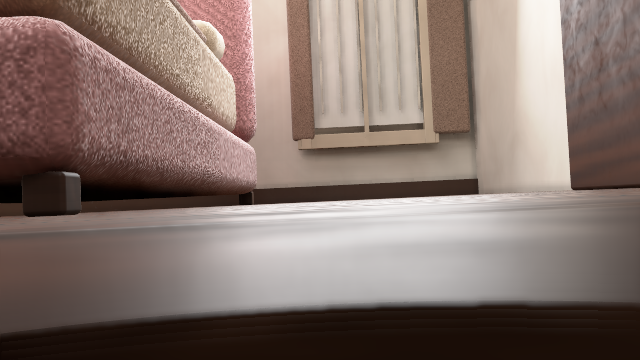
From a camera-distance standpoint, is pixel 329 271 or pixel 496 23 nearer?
pixel 329 271

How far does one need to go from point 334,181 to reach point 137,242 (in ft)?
11.374

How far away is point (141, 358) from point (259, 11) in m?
3.526

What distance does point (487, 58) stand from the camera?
315.6 centimetres

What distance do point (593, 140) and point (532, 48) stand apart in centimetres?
139.2

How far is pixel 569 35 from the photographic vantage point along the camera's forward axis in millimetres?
1276

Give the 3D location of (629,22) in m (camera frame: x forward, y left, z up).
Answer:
(1.021, -0.520, 0.264)

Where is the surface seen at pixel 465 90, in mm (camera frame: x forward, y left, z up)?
(3427, -820, 504)

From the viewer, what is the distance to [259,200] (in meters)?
3.513

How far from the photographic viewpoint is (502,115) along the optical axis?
115.41 inches

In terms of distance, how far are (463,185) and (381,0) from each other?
1161 millimetres

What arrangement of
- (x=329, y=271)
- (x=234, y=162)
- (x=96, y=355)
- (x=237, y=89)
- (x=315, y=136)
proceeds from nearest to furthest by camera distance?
(x=329, y=271), (x=96, y=355), (x=234, y=162), (x=237, y=89), (x=315, y=136)

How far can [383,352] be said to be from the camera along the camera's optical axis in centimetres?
21.0

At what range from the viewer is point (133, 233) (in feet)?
0.281

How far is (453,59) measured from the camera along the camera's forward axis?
135.20 inches

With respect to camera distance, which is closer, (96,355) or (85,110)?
(96,355)

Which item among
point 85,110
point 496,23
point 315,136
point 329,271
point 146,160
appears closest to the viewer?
point 329,271

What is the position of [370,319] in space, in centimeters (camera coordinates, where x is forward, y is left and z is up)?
(26.9, -2.2, -6.2)

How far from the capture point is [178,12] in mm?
1660

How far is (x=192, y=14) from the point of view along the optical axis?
274.7 centimetres

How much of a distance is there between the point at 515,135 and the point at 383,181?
0.957 metres

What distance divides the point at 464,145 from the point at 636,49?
2533mm

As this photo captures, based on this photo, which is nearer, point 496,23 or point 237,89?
point 237,89
